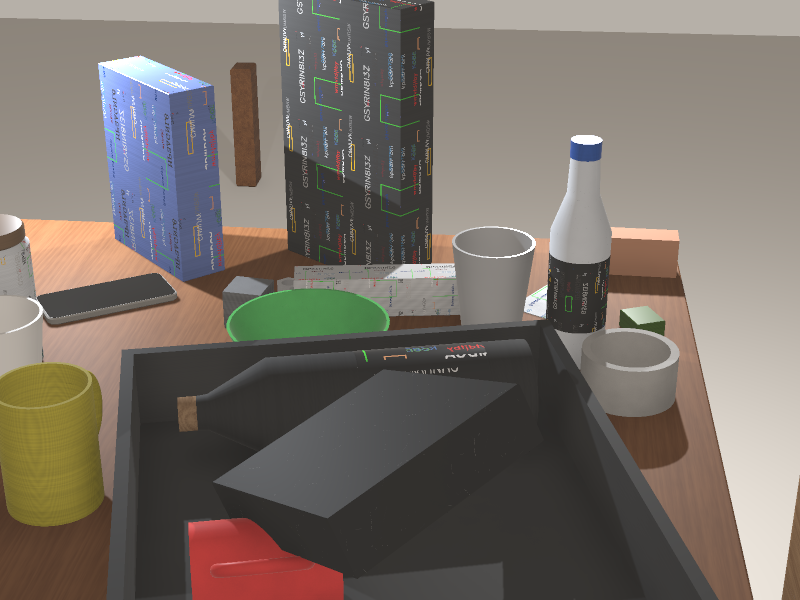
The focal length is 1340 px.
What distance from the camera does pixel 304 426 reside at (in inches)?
40.50

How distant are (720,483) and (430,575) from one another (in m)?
0.286

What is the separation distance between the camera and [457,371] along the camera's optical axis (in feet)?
3.805

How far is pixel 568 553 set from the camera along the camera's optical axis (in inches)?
41.41

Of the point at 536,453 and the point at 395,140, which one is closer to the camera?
the point at 536,453

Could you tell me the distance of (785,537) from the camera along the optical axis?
2.333 metres

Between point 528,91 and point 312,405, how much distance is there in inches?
152.59

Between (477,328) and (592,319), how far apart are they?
135 millimetres

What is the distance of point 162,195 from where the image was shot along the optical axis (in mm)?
1518

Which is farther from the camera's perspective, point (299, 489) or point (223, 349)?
point (223, 349)

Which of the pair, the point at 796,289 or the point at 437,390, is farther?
the point at 796,289

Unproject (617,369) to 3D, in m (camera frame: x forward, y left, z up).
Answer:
(1.237, -0.202, -0.064)

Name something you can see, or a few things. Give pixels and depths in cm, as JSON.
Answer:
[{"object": "phone", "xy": [105, 298], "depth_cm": 147.5}, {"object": "box", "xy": [163, 165], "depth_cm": 149.6}]

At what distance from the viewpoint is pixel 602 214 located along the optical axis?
50.71 inches

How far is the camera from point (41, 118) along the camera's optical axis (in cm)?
457.8

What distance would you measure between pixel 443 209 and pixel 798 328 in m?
1.109

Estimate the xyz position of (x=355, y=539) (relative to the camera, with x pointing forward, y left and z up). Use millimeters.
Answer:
(855, 28, -153)

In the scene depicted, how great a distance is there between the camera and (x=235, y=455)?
3.889 ft
